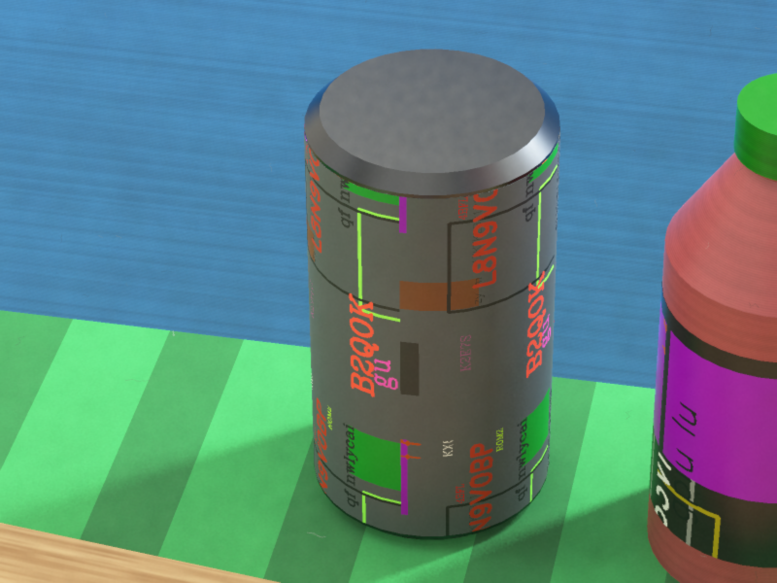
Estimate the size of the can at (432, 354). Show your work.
True span ≈ 13.3 cm
Opposite edges: (432, 50), (432, 539)
Apparent span = 539 − 50 = 489 px
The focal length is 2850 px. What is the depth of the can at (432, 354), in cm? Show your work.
Distance = focal length × true span ÷ apparent span = 2850 × 13.3 ÷ 489 = 77.5 cm
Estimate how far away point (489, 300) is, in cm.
73.2
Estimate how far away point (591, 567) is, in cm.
77.3
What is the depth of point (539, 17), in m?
1.07
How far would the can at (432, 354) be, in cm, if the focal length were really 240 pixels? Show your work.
Distance = focal length × true span ÷ apparent span = 240 × 13.3 ÷ 489 = 6.5 cm
